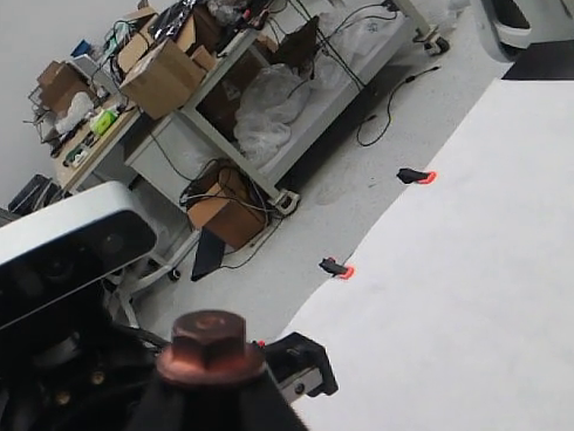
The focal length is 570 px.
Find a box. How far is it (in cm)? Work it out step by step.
Pixel: (164, 80)
Opposite edges: (140, 105), (187, 56)
Span in pixels = √((187 - 140)² + (105 - 56)²) = 68 px
Actual span ≈ 26.1 cm
Distance from the camera = focal length × actual span / span in pixels = 570 × 26.1 / 68 = 218.8 cm
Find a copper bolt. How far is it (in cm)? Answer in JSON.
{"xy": [207, 353], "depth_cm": 9.8}
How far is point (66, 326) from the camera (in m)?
0.279
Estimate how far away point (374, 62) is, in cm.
223.4
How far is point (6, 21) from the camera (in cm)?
340.2
